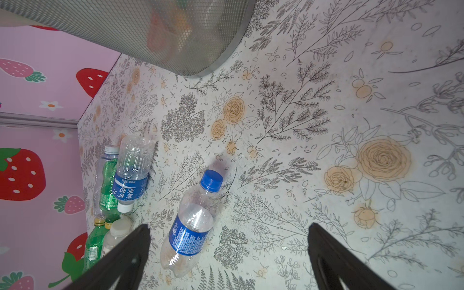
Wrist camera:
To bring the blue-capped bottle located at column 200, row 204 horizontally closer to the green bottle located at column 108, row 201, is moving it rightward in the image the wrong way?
yes
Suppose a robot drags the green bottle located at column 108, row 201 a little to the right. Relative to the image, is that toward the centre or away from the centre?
toward the centre
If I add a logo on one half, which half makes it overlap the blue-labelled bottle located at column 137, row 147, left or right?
left
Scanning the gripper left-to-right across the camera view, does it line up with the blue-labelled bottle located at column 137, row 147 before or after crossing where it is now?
before
